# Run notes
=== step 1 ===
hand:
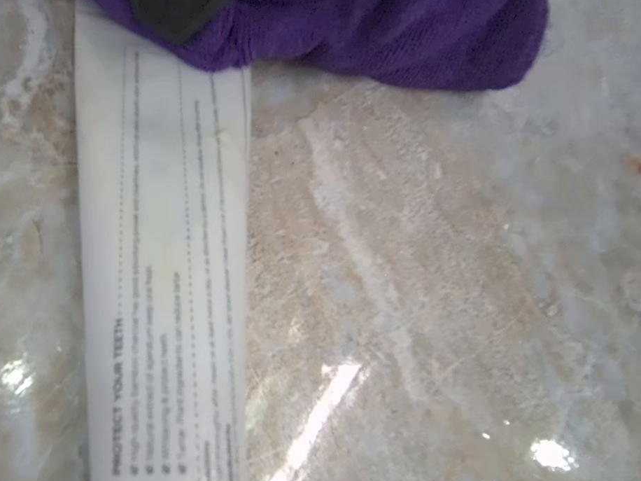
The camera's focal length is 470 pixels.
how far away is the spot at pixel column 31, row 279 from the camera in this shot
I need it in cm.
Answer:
9.4
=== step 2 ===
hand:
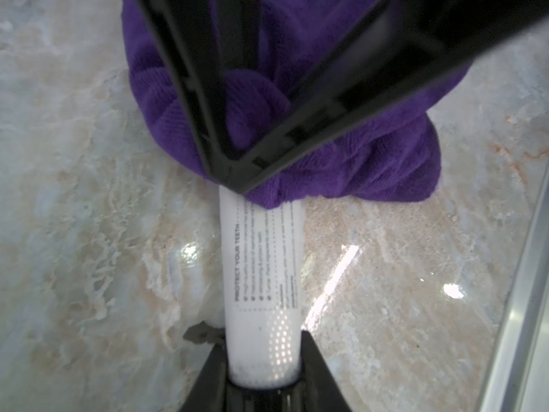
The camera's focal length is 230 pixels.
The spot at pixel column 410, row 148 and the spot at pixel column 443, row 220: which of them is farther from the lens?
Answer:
spot at pixel column 443, row 220
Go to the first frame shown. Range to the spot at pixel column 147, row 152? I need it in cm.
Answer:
10.5
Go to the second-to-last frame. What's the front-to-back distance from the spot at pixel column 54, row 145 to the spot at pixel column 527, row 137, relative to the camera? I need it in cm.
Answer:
7.4
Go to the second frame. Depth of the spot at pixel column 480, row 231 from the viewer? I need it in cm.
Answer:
14.1
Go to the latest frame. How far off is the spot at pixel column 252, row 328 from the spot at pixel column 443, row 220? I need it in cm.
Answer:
12.5
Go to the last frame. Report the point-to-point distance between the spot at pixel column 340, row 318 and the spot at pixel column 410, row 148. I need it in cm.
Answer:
7.8
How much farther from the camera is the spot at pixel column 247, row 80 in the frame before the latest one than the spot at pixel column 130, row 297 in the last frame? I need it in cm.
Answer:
3.4
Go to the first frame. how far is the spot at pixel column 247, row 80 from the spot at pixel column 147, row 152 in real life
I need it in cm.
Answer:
3.7
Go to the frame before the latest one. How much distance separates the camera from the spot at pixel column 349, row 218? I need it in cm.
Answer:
13.9
